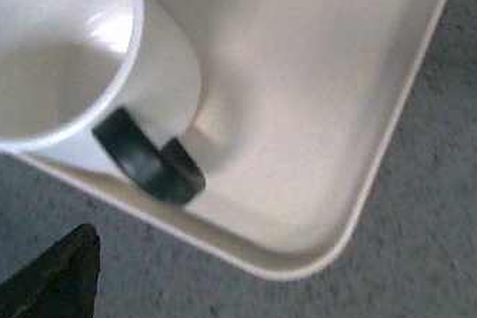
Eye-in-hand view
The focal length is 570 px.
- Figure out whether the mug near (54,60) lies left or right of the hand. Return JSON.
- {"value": "left"}
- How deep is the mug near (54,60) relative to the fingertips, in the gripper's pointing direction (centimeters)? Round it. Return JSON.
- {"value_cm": 16}
